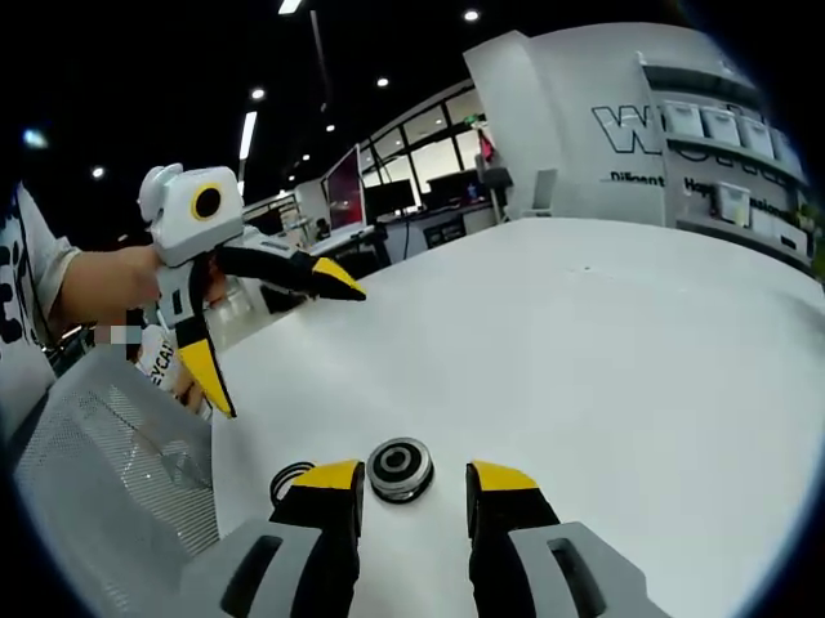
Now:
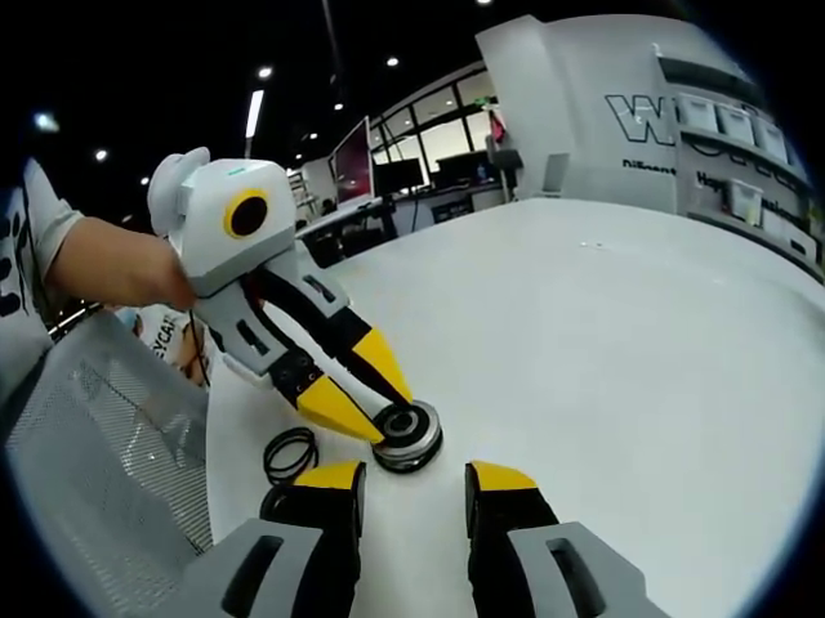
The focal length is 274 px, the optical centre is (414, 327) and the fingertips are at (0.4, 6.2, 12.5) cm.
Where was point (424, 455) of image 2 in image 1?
[418, 487]
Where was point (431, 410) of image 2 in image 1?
[422, 447]
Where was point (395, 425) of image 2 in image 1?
[390, 461]
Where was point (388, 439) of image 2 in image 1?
[384, 474]
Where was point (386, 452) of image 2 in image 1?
[382, 485]
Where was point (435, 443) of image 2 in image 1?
[427, 476]
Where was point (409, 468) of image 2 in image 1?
[404, 499]
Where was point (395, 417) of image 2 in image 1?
[390, 454]
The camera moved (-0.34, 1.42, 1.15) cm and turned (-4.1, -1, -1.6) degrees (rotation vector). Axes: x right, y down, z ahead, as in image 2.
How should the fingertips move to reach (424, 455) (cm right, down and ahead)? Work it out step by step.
Match in image 1: (418, 487)
Lens distortion: too large to triangulate
Depth by eye ≈ 13.6 cm
Right of the camera ≈ 0.5 cm
Down from the camera ≈ 6.9 cm
Offset = (right, down, depth) − fingertips = (0.5, 6.9, 13.6) − (0.4, 6.2, 12.5) = (0.1, 0.7, 1.1) cm
Is that point where the fingertips would close? maybe
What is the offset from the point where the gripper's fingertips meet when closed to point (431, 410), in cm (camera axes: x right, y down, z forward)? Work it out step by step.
Match in image 1: (422, 447)
Lens distortion: too large to triangulate
Depth by eye ≈ 15.5 cm
Right of the camera = (x − centre x) × depth / focal length = (431 − 414) × 15.5 / 274 = 1.0 cm
Down from the camera = (y − centre y) × depth / focal length = (410 − 327) × 15.5 / 274 = 4.7 cm
Offset = (right, down, depth) − fingertips = (1.0, 4.7, 15.5) − (0.4, 6.2, 12.5) = (0.6, -1.5, 3.0) cm
Is that point where the fingertips would close? no
